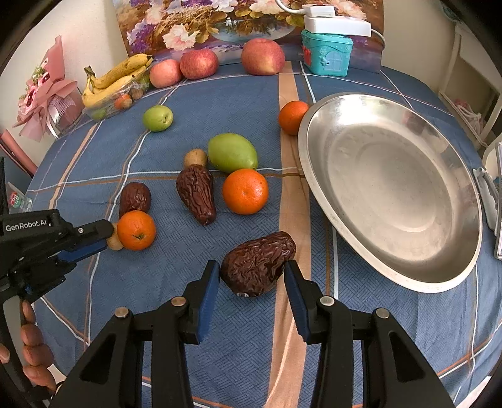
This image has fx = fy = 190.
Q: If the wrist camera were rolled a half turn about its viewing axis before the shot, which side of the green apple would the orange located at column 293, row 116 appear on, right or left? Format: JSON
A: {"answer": "left"}
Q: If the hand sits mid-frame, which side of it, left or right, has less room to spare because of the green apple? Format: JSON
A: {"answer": "left"}
